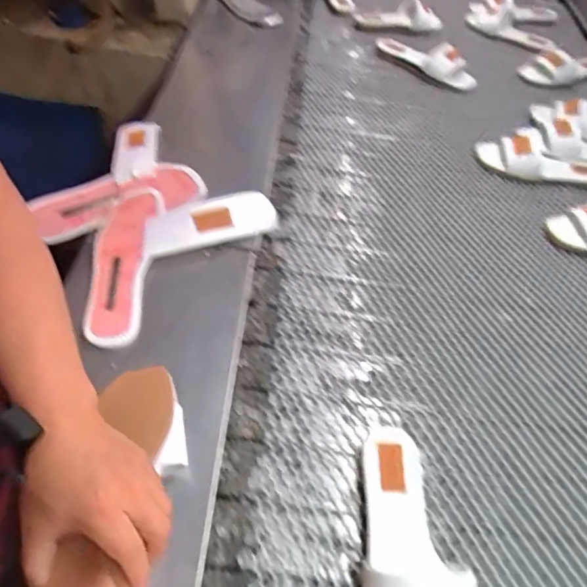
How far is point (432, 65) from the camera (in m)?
1.154
